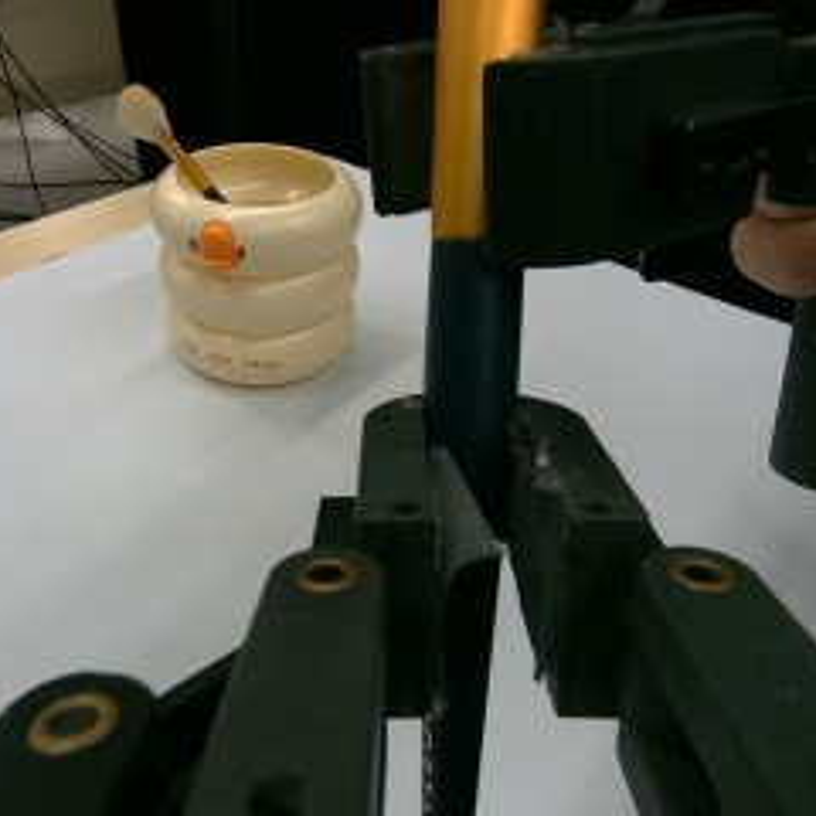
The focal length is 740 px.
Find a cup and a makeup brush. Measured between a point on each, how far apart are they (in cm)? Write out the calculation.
Cup: at (260, 249), depth ≈ 33.1 cm
Makeup brush: at (141, 107), depth ≈ 33.6 cm
Gap across the image ≈ 8.7 cm
Depth gap = 33.6 - 33.1 = 0.5 cm
Distance = √(gap across the image² + depth gap²) = √(8.7² + 0.5²) = 8.7 cm
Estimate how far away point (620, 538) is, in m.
0.07
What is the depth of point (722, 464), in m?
0.38
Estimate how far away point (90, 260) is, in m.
0.48
